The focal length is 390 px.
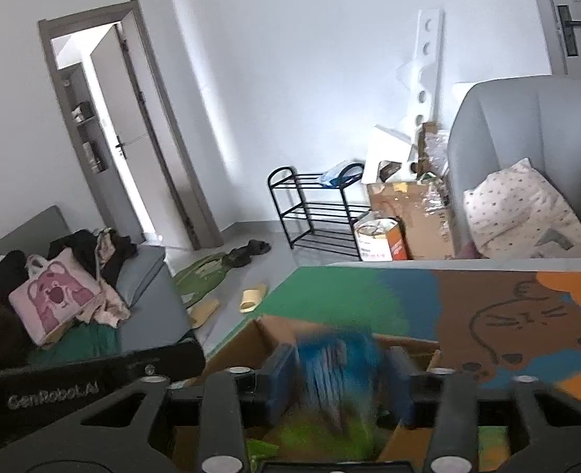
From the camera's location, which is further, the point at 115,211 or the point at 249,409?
the point at 115,211

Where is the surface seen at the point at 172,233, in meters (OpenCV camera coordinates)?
(-1.043, -0.036, 3.336)

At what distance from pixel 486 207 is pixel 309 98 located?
1.623m

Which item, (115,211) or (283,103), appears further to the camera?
(115,211)

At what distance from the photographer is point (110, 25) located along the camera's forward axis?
8.451 feet

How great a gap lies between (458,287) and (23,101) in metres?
2.529

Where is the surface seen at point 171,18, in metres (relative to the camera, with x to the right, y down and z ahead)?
(-0.940, -1.636, 2.526)

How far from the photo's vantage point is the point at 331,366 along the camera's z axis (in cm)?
12.2

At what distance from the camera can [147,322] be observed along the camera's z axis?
1.598m

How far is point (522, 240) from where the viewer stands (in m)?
0.782

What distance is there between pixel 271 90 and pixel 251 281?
1.187m

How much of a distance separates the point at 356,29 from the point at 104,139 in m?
2.848

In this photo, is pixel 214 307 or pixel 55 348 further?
pixel 214 307

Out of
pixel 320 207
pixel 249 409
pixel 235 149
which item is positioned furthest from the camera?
pixel 235 149

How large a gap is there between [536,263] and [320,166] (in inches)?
80.34

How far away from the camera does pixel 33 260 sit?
1.597 m

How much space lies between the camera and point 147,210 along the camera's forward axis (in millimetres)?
3489

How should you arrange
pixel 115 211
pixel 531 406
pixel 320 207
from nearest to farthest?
pixel 531 406
pixel 320 207
pixel 115 211

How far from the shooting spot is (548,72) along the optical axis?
1.362 meters

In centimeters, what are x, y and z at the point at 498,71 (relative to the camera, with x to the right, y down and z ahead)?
(93.3, -78.3, 150.4)

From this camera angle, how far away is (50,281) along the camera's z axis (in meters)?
1.505

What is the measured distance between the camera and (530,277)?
0.388m

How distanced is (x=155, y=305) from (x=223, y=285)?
2.593ft
